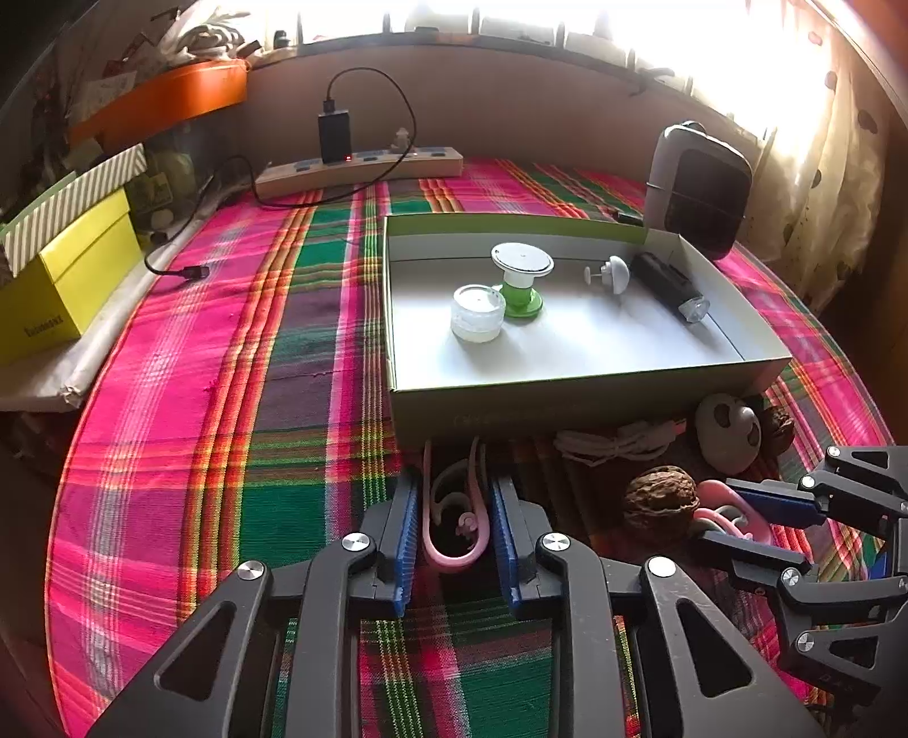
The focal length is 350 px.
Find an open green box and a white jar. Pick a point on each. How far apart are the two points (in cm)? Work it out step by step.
Open green box: pixel (568, 398), depth: about 12.3 cm
White jar: pixel (478, 313), depth: about 16.4 cm
Gap across the image: about 5.0 cm
Depth gap = 16.4 - 12.3 = 4.1 cm
Total distance = sqrt(gap across the image^2 + depth gap^2) = sqrt(5.0^2 + 4.1^2) = 6.5 cm
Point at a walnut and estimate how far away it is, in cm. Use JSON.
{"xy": [658, 499], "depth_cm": 10.2}
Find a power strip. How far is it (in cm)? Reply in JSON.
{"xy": [364, 168], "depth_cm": 33.9}
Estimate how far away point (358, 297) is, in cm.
20.0
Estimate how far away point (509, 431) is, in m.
0.134
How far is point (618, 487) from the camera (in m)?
0.129
